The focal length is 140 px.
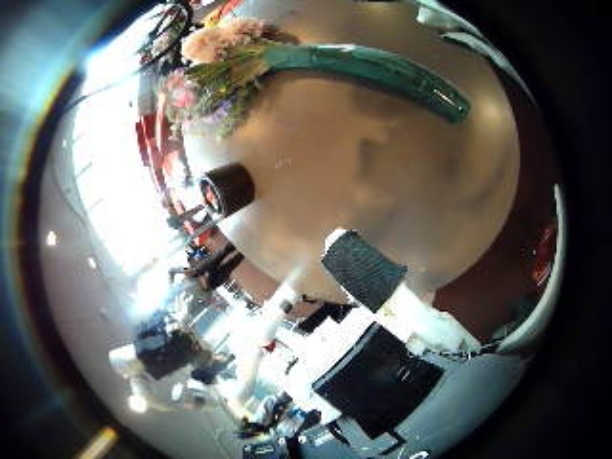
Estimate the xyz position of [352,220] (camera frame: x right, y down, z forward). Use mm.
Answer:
(91, -9, 248)

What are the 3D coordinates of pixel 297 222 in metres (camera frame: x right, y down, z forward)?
(-0.008, -0.007, 0.323)

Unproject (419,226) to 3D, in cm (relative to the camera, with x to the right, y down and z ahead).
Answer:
(18.5, 0.1, 18.6)

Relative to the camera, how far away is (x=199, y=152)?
384mm

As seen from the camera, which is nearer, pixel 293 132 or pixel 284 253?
pixel 293 132

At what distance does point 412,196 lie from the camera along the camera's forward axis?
17.2 centimetres

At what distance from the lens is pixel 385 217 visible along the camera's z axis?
0.21 meters

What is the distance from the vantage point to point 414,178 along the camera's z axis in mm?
160

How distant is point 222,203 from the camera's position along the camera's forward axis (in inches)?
10.87

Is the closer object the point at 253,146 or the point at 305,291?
the point at 253,146

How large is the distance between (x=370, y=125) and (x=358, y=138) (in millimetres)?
25

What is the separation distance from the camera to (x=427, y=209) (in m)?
0.17

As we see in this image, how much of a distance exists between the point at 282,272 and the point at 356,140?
1.480ft

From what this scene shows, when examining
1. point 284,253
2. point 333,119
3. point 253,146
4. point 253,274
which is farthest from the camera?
point 253,274

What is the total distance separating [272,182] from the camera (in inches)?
11.70

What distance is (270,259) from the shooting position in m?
0.49

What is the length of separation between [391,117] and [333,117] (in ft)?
0.26

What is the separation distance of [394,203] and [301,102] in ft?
0.69

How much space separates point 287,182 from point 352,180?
126 millimetres

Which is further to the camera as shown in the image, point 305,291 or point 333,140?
point 305,291

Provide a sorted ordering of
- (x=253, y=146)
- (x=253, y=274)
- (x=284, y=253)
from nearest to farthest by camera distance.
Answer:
(x=253, y=146) → (x=284, y=253) → (x=253, y=274)

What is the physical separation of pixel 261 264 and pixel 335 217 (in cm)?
40.9

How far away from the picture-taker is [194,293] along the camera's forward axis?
121.6 cm
